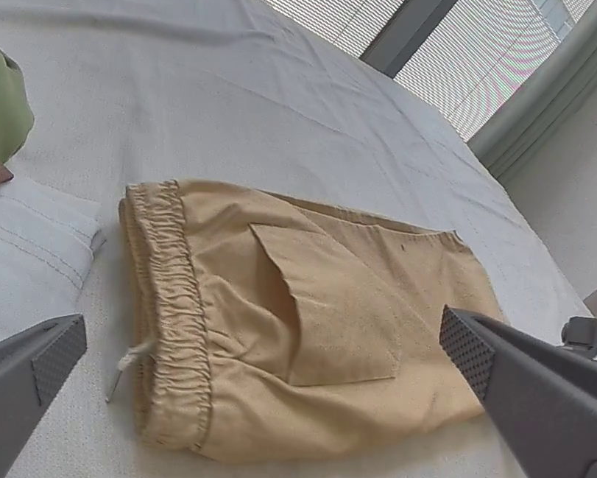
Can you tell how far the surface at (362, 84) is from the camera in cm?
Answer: 97.1 centimeters.
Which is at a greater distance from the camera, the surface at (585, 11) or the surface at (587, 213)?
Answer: The surface at (587, 213).
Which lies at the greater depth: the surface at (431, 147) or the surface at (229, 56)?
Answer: The surface at (431, 147).
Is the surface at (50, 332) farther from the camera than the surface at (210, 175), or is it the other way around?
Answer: The surface at (210, 175).
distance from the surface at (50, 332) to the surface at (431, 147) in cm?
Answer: 101.4 centimeters.
